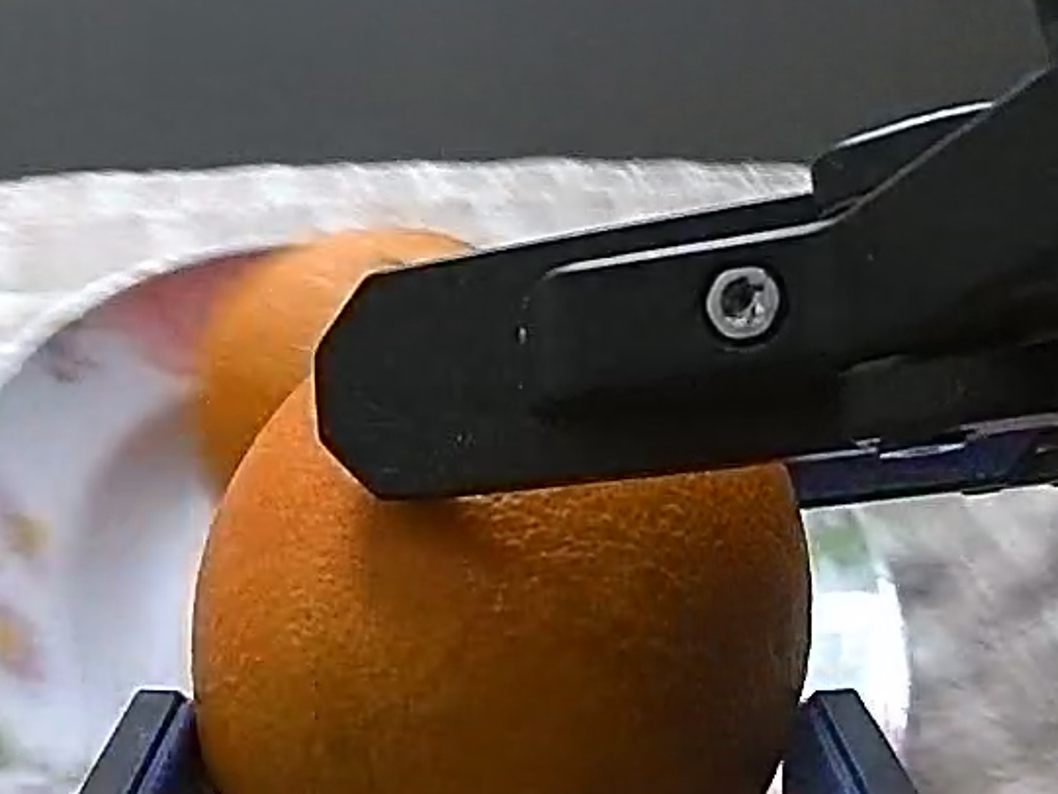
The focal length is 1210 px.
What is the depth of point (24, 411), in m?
0.213
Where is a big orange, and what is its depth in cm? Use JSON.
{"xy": [484, 728], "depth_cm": 9.3}
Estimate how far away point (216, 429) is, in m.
0.210
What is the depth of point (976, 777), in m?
0.236
